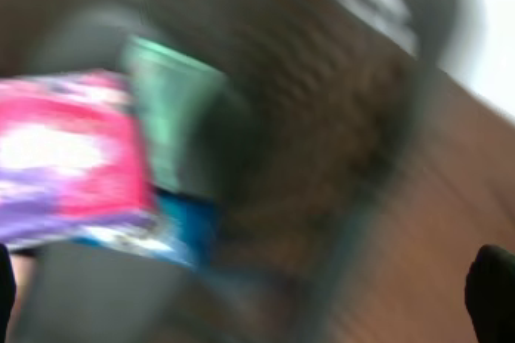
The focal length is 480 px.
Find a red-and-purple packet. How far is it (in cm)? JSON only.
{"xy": [42, 155], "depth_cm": 34.2}
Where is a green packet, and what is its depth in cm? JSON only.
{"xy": [176, 85], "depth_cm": 45.1}
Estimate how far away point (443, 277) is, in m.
0.501
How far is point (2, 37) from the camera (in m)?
0.379
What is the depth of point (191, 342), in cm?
42.2
